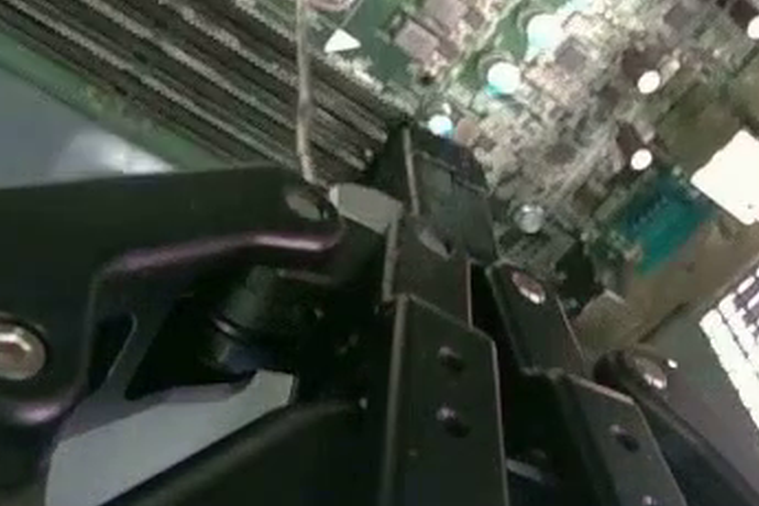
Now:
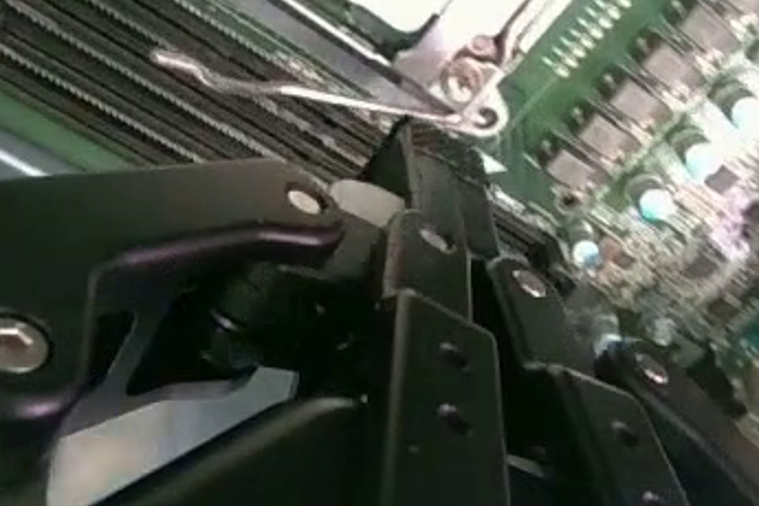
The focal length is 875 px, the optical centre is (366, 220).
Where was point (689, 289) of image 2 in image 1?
[553, 175]
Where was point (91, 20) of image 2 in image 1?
out of view
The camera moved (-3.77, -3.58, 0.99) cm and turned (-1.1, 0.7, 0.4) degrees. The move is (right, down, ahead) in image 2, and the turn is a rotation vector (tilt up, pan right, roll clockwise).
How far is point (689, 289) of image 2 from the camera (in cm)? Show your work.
In image 1: (553, 175)
Lens distortion: small
Without the rotation = (553, 175) rotated by (1.1, -0.7, -0.4) degrees = (542, 157)
Parallax in x = 542 - 689 = -147 px
Pixels from centre = 542 - 366 = 176 px
Depth = (focal length * move right - pixels from centre * move ahead) / parallax = (875 * (-3.77) - 176 * 0.99) / (-147) = (-3298.75 - 174.24) / (-147) = -3472.99 / (-147) = 23.6 cm
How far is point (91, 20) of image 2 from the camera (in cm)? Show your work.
In image 1: out of view, so can't triangulate
Estimated depth ≈ 17.8 cm
